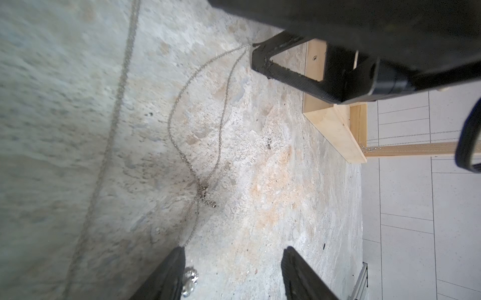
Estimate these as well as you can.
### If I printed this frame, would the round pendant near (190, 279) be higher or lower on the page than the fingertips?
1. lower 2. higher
1

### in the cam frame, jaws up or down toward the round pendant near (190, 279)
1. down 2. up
1

